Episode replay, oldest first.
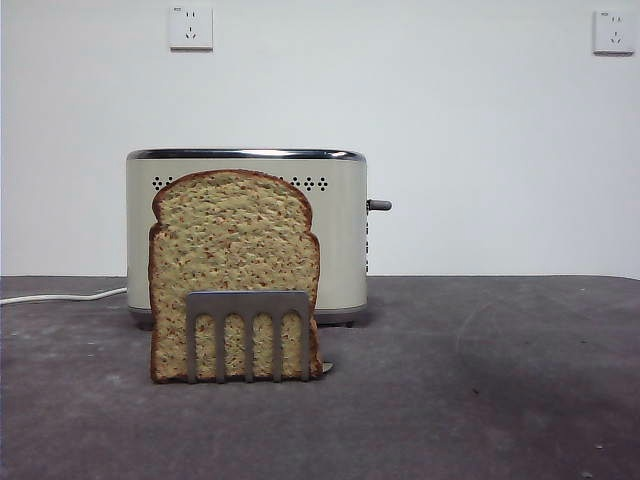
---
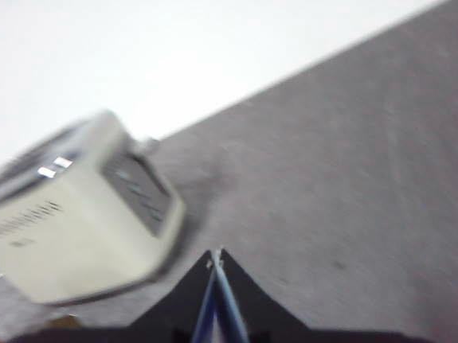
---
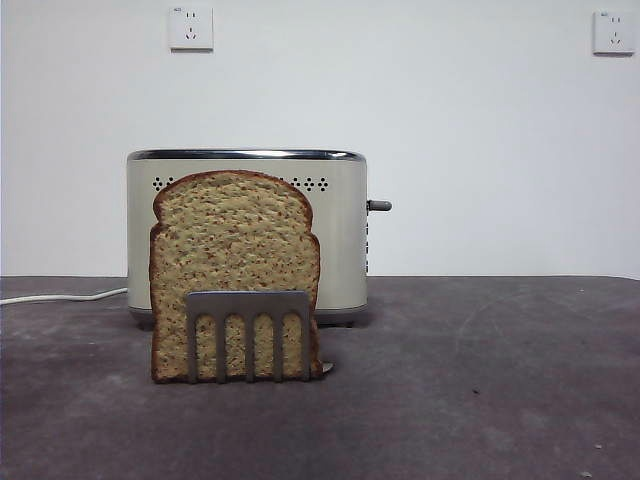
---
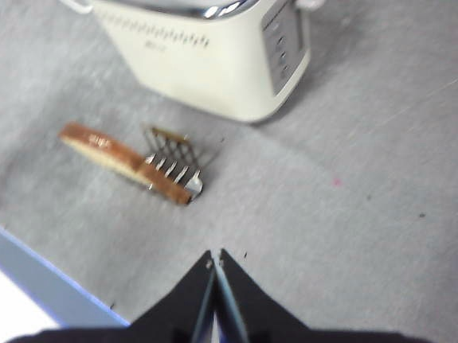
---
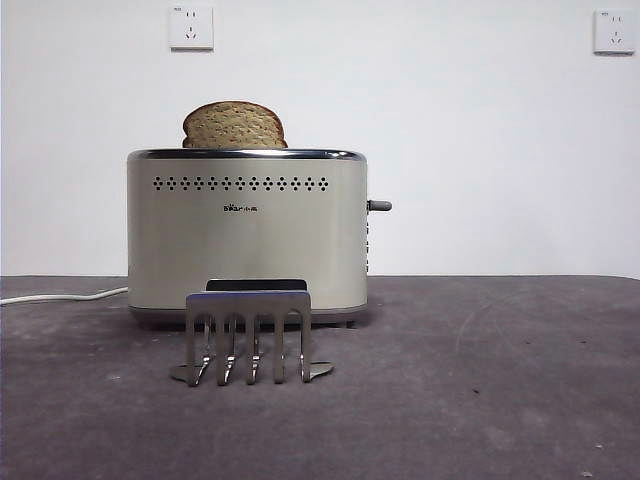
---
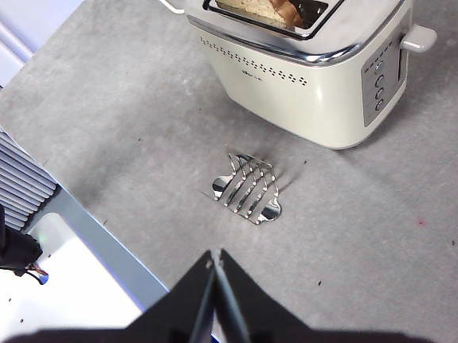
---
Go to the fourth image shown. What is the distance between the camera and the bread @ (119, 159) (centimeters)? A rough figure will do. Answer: About 34 centimeters.
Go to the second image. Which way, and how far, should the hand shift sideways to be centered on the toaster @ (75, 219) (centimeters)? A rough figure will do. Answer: Left by 15 centimeters.
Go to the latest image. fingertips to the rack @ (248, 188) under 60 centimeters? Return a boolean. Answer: True
